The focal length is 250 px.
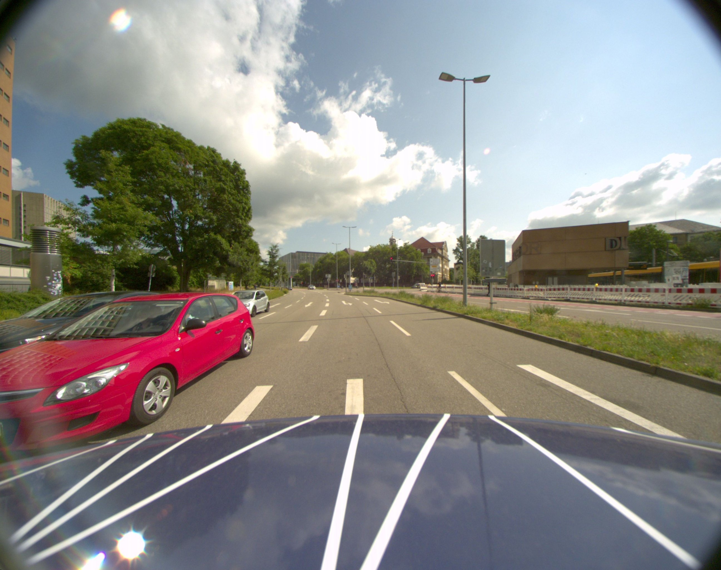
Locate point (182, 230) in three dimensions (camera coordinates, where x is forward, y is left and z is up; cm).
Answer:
(2545, 1801, 578)

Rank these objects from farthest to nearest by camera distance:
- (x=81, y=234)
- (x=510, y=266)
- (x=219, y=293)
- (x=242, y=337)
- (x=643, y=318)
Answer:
(x=510, y=266) → (x=219, y=293) → (x=643, y=318) → (x=81, y=234) → (x=242, y=337)

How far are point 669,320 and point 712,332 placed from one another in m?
2.77

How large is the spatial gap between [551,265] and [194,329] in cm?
3433

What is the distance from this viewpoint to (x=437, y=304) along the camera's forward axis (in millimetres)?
14873

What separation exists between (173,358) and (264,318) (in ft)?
35.3

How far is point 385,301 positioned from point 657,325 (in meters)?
16.5

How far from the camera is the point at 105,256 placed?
8880 mm

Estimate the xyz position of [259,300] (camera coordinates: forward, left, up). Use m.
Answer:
(13.83, 5.60, -0.70)

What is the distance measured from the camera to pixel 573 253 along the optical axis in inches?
1087

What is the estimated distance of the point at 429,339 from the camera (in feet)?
24.1

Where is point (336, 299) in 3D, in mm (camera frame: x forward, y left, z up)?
(26941, 2671, -1283)

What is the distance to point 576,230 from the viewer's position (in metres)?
27.5

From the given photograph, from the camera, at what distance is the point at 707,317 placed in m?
10.6

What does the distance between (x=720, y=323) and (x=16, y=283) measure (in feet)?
134

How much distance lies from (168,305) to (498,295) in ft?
102

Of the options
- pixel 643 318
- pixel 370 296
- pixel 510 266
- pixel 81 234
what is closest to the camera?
pixel 81 234

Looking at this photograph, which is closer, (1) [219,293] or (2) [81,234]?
(2) [81,234]

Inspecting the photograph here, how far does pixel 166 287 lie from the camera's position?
119 ft

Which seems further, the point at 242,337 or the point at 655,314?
the point at 655,314

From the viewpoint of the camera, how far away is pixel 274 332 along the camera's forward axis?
937 cm

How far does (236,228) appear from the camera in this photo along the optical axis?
97.6 ft

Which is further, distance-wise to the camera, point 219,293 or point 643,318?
point 219,293
